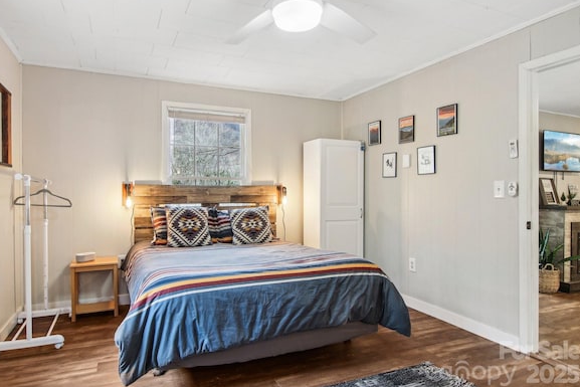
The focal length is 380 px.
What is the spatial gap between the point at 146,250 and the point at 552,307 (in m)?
4.22

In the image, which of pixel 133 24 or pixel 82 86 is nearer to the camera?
pixel 133 24

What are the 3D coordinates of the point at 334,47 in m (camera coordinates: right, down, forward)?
(0.39, -1.28, 3.26)

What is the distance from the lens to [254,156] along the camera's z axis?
4.55m

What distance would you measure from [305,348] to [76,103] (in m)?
3.23

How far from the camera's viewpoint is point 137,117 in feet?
13.1

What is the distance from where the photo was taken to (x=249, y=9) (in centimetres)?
255

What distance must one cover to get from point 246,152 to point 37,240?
234 cm

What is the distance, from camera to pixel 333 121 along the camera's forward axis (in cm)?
504

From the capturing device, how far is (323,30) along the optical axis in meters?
2.93

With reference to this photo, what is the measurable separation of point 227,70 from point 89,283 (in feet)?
8.51

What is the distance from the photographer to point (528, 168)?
9.17 ft

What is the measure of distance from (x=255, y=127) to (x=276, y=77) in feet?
2.33

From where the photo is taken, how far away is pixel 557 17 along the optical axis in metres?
2.60

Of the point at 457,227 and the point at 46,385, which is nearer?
the point at 46,385

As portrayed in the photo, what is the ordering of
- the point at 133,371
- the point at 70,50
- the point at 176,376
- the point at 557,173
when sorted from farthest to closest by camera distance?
the point at 557,173 → the point at 70,50 → the point at 176,376 → the point at 133,371

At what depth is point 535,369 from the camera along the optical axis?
2.58 meters

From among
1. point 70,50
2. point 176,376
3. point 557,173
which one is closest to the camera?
point 176,376

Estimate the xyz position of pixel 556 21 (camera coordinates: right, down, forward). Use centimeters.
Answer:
(184, -119, 261)

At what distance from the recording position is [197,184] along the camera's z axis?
4.30 metres

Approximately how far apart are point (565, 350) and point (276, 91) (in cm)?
373

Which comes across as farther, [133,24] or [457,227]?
[457,227]

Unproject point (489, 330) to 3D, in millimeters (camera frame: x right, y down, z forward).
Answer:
(1607, 1103, 3096)
